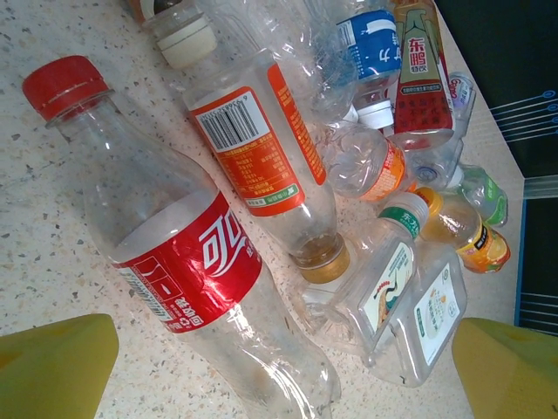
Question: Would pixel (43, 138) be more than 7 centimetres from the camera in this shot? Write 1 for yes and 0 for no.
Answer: 1

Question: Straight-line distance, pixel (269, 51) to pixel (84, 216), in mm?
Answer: Roughly 133 millimetres.

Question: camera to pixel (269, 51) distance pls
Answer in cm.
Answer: Roughly 18.8 centimetres.

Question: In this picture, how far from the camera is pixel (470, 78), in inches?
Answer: Roughly 22.4 inches.

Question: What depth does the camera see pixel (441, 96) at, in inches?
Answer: Roughly 12.0 inches.

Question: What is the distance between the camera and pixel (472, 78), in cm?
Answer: Roughly 57.3 centimetres.

